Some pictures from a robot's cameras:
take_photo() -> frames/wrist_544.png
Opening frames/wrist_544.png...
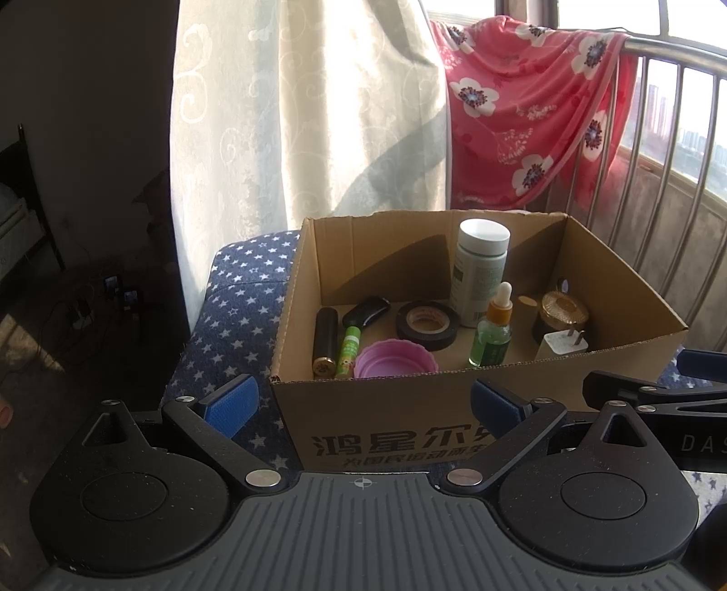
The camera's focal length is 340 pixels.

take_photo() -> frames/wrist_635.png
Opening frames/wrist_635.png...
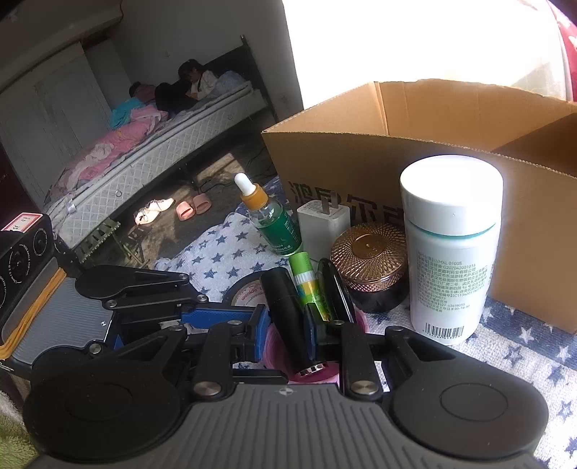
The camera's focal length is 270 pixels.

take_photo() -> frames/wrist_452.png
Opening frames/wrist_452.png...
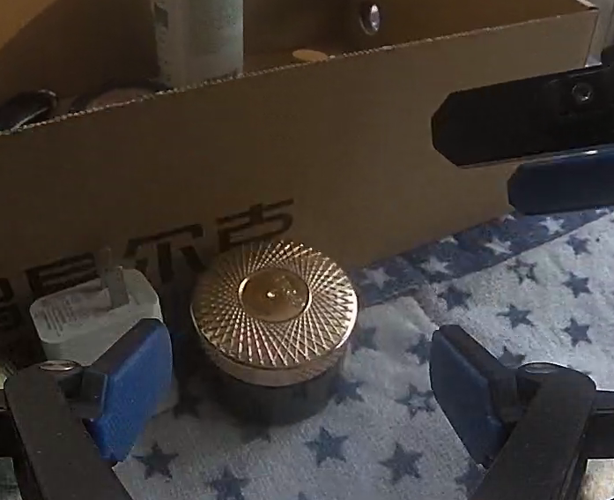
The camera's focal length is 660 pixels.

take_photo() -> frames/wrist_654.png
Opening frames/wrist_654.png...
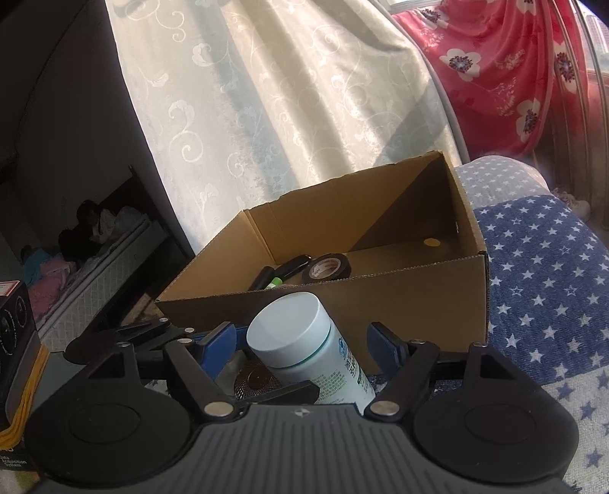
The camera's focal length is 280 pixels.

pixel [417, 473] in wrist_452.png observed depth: 21.0 cm
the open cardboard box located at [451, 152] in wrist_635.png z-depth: 11.8 cm
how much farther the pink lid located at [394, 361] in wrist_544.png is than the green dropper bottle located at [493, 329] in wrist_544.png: 4.6 cm
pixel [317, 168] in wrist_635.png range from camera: 21.7 cm
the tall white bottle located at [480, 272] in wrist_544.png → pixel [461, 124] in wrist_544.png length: 113.5 cm
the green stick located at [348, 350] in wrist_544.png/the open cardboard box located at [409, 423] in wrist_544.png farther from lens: The green stick
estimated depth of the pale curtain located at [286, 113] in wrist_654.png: 86.9 cm
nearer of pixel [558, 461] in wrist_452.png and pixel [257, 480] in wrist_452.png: Pixel [558, 461] in wrist_452.png
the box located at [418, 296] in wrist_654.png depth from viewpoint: 15.8 cm
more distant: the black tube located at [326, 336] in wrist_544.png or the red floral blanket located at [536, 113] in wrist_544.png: The red floral blanket
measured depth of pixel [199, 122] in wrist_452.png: 19.5 cm
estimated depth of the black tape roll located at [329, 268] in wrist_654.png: 38.0 cm
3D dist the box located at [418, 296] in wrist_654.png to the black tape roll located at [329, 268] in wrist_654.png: 22.5 cm
